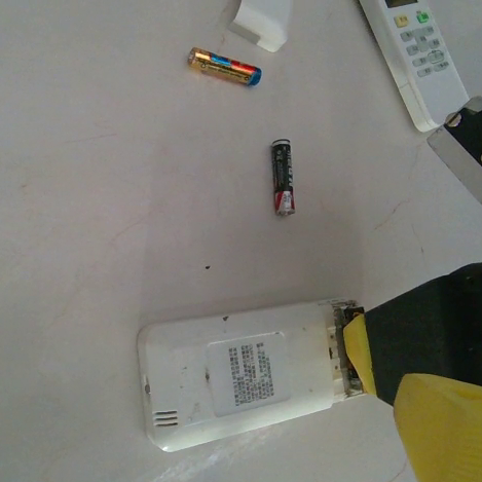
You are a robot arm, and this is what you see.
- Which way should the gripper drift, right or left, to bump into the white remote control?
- Right.
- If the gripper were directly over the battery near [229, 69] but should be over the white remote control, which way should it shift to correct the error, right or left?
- Right.
